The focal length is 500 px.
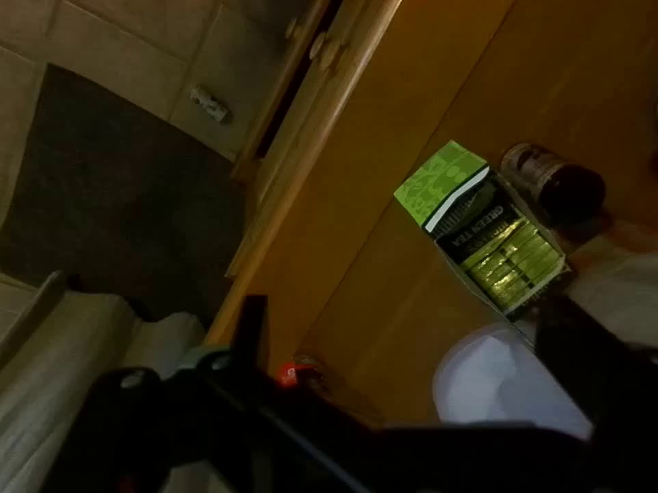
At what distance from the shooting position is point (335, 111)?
0.43 m

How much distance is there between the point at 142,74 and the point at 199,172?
0.22 metres

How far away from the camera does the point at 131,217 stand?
43.65 inches

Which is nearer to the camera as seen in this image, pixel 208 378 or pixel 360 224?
pixel 208 378

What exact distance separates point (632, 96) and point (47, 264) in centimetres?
116.3

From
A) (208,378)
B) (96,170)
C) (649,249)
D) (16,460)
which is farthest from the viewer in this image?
(96,170)

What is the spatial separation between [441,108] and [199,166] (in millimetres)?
753

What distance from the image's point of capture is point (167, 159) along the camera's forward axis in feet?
3.50

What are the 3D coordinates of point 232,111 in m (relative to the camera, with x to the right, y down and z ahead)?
(-0.202, -0.282, 1.039)

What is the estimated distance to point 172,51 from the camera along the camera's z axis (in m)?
0.98

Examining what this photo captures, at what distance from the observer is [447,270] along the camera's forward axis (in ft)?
1.64

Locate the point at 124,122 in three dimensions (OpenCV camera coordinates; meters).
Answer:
(-0.425, -0.257, 1.028)

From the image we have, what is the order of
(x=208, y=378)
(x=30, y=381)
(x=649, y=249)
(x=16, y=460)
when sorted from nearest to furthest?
(x=208, y=378) < (x=649, y=249) < (x=16, y=460) < (x=30, y=381)

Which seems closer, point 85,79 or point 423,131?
point 423,131

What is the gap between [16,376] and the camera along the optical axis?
950 mm

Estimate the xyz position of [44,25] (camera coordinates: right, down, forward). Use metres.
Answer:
(-0.544, -0.423, 0.943)

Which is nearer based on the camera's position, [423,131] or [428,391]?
[423,131]

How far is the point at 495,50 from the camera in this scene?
0.42 metres

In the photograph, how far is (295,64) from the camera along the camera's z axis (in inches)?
28.70

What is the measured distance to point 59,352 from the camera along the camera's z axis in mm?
999

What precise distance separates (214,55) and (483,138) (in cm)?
71.1

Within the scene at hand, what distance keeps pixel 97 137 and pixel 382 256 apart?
2.629 ft

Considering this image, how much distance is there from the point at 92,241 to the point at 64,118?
10.85 inches
